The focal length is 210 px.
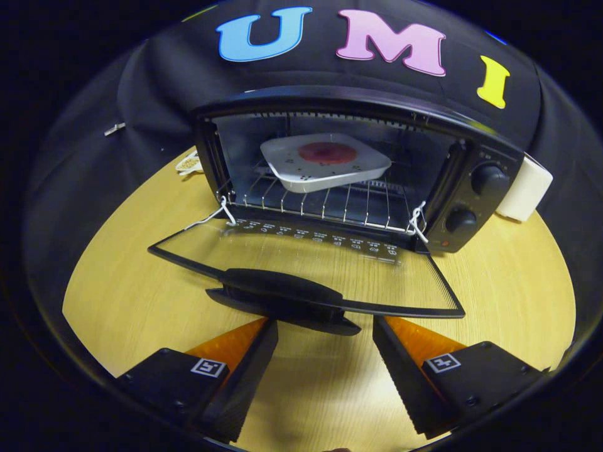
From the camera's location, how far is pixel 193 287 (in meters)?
0.209

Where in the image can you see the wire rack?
(326, 204)

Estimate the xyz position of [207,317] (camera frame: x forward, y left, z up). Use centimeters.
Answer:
(18.1, 10.2, -10.8)

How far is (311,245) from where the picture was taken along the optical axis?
24.6 centimetres

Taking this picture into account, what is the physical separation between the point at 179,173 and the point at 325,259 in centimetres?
39.5

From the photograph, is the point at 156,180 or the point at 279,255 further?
the point at 156,180

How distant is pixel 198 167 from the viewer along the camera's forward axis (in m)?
0.377

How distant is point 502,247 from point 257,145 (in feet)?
1.442

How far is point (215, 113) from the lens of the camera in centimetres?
15.2

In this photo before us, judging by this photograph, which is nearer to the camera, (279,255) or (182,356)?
(182,356)

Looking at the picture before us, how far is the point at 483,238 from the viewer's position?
241 mm

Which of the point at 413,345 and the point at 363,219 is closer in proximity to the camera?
the point at 413,345

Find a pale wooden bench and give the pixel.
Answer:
(515,282)

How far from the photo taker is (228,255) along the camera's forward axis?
8.95 inches

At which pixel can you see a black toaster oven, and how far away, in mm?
(358, 169), 222 mm

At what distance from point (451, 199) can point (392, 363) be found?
0.160 m

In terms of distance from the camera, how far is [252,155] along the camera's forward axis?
0.269 metres

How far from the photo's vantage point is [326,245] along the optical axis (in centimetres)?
24.6

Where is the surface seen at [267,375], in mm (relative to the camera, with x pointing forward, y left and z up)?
(135, 36, -151)

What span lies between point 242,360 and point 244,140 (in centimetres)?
25.9
